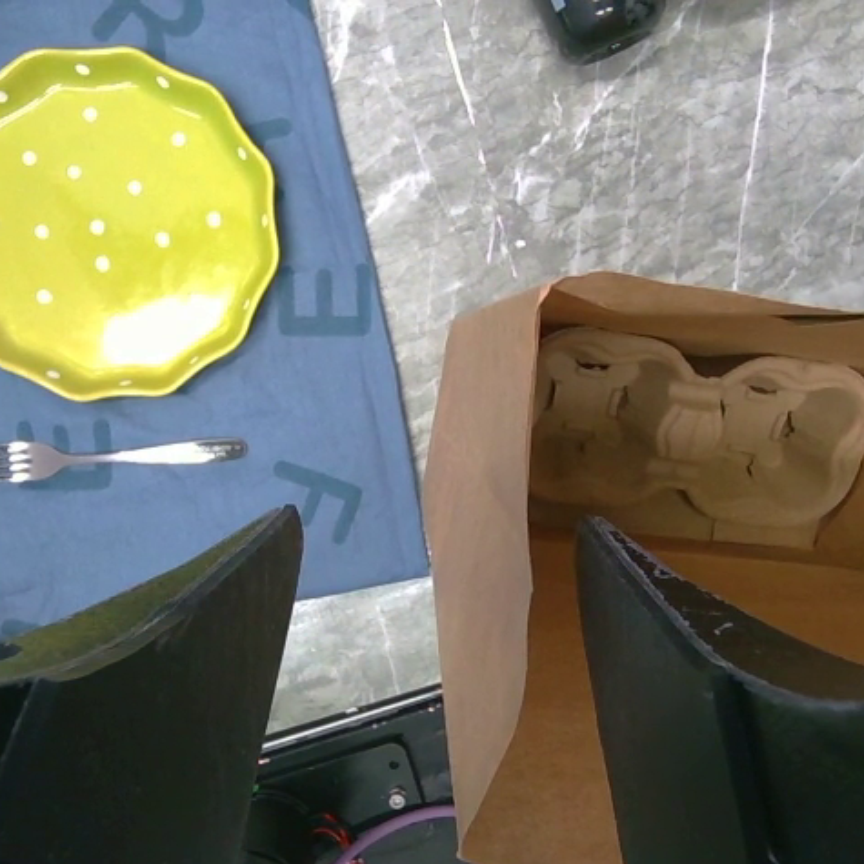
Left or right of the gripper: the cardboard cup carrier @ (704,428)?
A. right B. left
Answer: A
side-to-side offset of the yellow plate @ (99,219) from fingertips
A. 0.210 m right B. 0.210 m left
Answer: B
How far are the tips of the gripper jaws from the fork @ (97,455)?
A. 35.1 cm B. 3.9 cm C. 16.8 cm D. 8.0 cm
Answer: A
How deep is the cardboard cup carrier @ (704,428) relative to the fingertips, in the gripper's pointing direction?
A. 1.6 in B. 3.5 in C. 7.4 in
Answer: C
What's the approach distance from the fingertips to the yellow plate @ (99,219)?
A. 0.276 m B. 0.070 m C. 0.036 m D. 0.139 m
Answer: A
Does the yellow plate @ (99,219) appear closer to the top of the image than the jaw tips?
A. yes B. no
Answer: A
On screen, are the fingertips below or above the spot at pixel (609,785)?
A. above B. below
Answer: A
